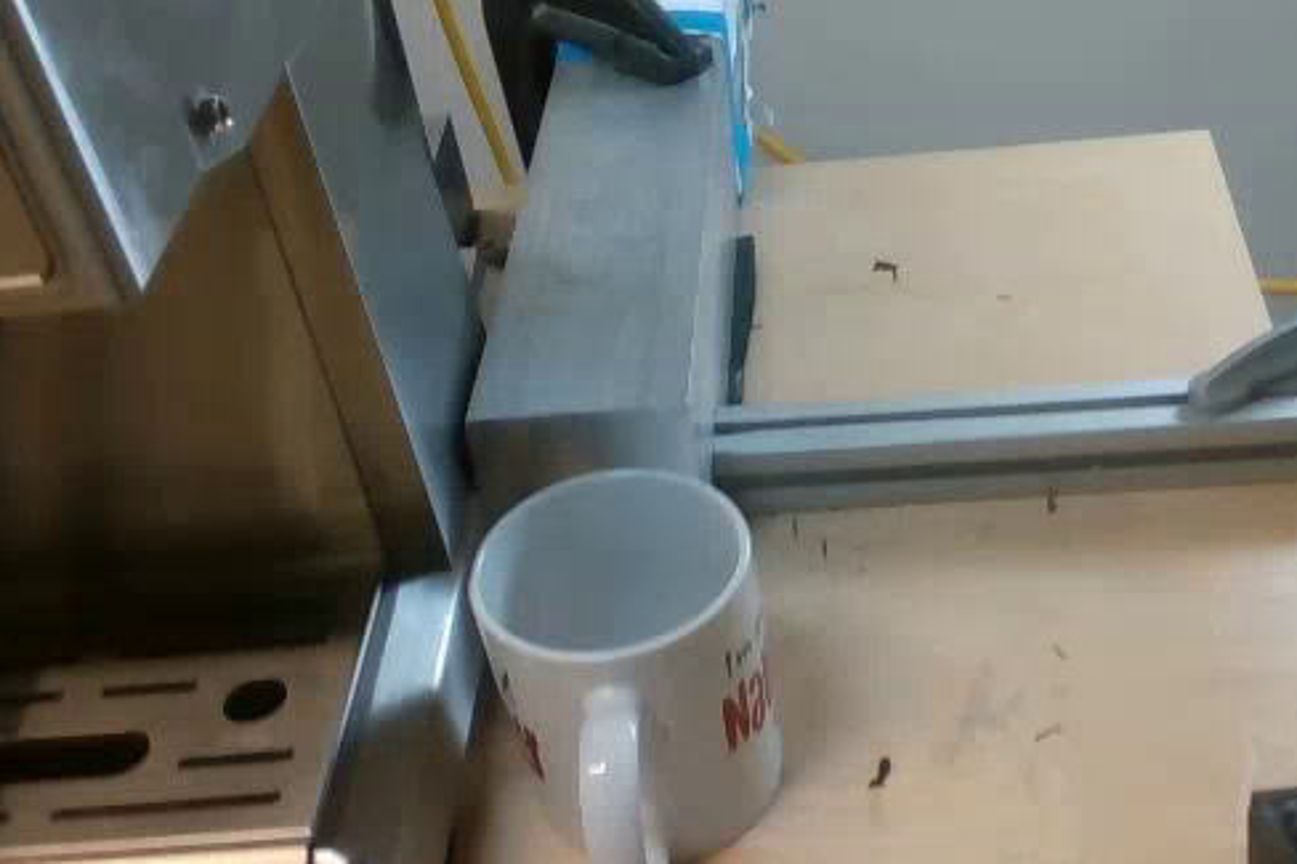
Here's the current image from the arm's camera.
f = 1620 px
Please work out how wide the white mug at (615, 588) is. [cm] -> The white mug at (615, 588): about 7.3 cm.
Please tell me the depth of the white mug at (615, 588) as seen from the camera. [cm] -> 50.3 cm, roughly.
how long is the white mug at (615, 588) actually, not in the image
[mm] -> Around 120 mm, longest side.
